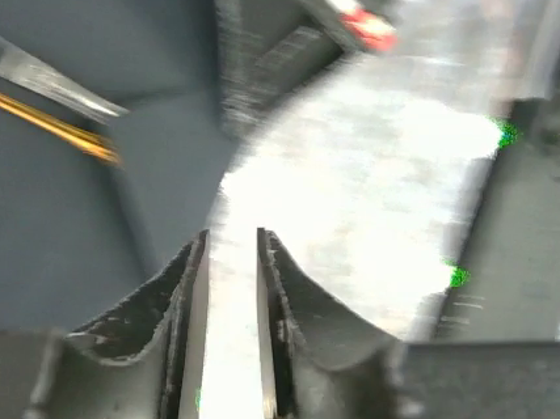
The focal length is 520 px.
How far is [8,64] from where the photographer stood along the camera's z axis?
0.218 m

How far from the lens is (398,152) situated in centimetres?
33.7

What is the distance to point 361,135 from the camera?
321 mm

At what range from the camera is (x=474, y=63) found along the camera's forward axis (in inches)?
14.54

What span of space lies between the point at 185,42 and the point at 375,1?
0.345 feet

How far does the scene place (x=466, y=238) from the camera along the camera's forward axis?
37.2cm

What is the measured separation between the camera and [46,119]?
0.227 metres

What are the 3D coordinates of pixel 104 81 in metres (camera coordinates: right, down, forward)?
(-0.085, -0.062, 0.240)

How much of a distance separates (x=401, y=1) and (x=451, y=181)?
0.125 metres

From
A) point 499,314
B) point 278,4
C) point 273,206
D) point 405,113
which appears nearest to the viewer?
point 278,4

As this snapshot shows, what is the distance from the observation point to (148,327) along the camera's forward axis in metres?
0.082

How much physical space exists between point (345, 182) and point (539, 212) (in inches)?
7.31

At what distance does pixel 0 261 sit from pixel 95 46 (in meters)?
0.109

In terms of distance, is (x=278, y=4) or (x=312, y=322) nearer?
(x=312, y=322)

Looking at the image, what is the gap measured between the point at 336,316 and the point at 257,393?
8.69 inches

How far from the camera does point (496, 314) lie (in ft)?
1.275

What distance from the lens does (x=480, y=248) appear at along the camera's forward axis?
0.379 m

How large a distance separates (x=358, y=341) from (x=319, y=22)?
0.164 meters

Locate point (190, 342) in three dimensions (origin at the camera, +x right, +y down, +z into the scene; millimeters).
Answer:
(-15, 22, 87)

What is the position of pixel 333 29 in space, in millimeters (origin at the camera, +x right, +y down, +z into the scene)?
(22, -73, 207)

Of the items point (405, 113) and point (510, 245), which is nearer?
point (405, 113)

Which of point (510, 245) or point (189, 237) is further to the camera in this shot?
point (510, 245)

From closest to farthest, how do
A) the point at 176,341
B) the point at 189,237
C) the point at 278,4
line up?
the point at 176,341 → the point at 278,4 → the point at 189,237
